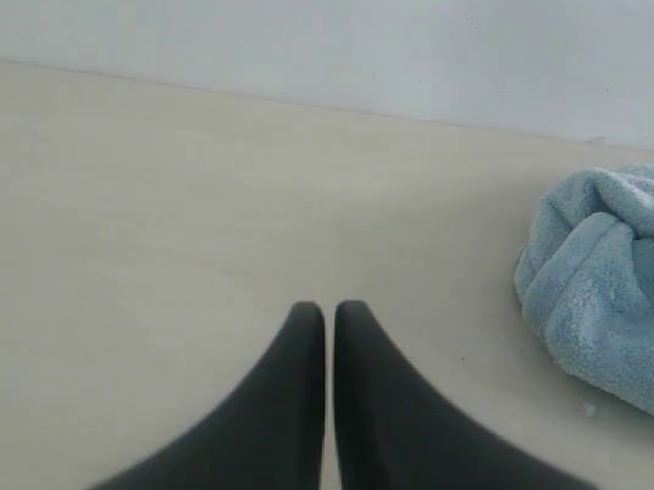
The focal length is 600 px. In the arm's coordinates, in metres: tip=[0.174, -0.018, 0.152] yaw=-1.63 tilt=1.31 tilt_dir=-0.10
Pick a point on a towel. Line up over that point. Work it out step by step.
Towel: pixel (631, 290)
Spot straight below the gripper: below the picture
Offset right in the picture ≈ 0.191 m
Offset up in the picture ≈ 0.177 m
Picture right, in the arm's axes = (cos(yaw), sin(yaw)) = (cos(-1.63), sin(-1.63)) = (-0.059, -0.998)
Picture up, in the arm's axes = (-sin(yaw), cos(yaw)) = (0.998, -0.059)
Move = offset right × picture right + offset up × picture up = 0.191 × (-0.059, -0.998) + 0.177 × (0.998, -0.059) = (0.165, -0.201) m
New position = tip + move = (0.174, -0.018) + (0.165, -0.201) = (0.339, -0.219) m
Distance to move = √(0.165² + (-0.201)²) = 0.260 m
Already lined up (within 0.02 m)? 0.260 ≥ 0.02, so no
